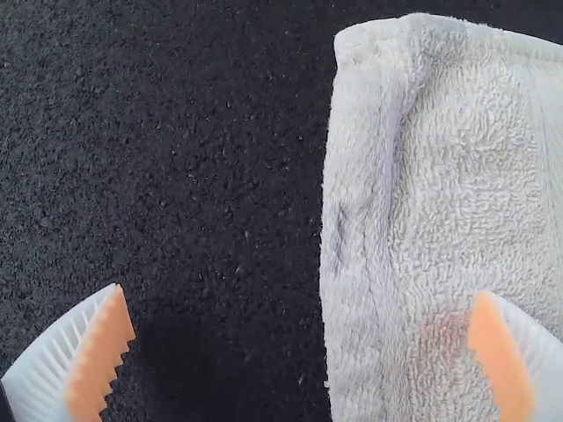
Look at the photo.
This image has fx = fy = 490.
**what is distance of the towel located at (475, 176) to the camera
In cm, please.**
12.3

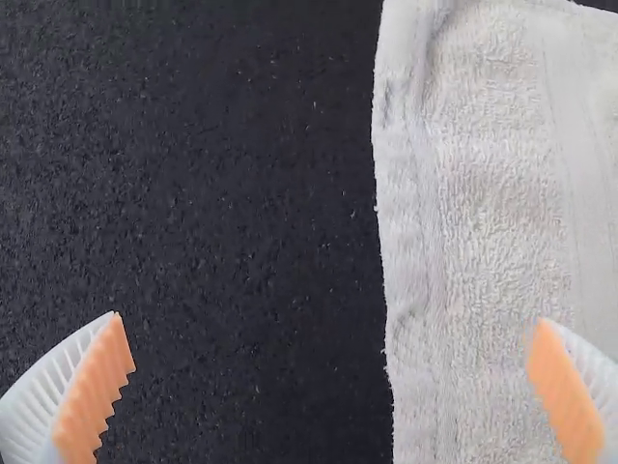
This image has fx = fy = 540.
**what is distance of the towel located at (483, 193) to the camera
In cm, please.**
16.5

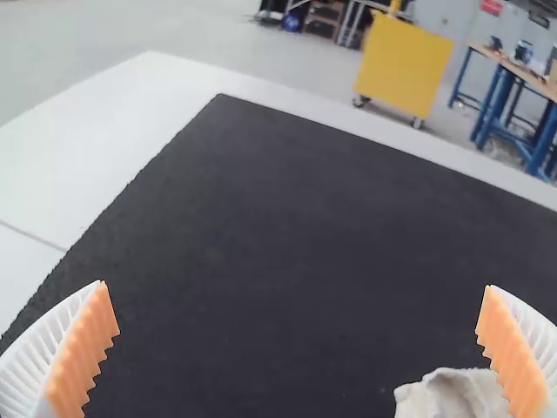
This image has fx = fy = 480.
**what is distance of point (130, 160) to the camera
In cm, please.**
54.7

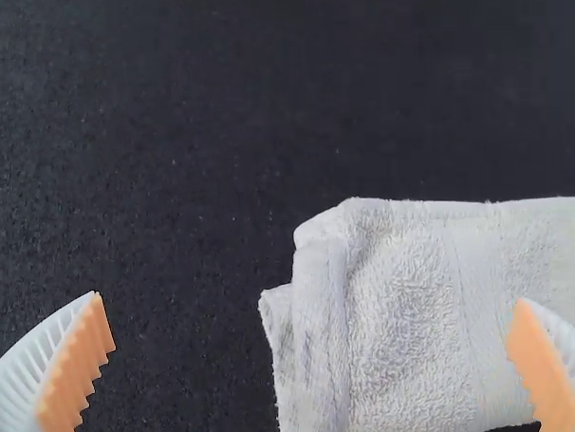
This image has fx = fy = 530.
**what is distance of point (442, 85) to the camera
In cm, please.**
25.0

